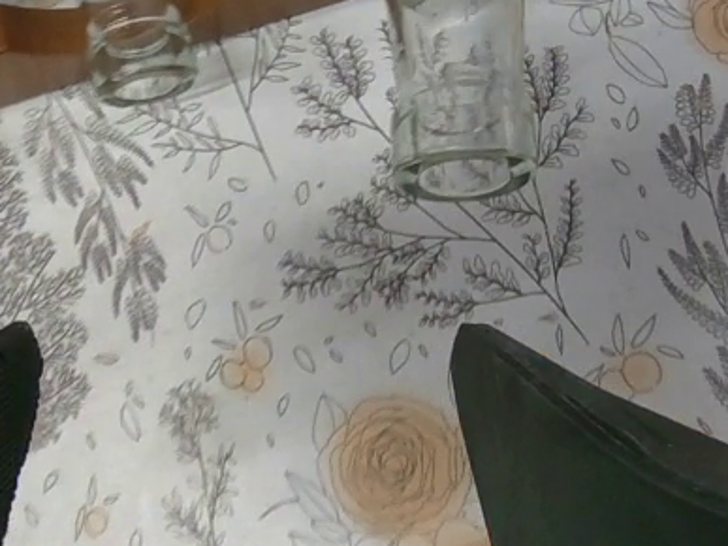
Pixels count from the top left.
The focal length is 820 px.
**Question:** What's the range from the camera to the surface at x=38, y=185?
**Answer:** about 0.256 m

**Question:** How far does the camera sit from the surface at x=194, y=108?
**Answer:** about 0.254 m

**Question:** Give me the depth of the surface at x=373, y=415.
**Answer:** about 0.240 m

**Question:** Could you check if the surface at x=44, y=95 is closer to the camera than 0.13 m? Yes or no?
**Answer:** no

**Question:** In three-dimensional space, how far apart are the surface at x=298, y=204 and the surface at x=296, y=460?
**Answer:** about 0.076 m

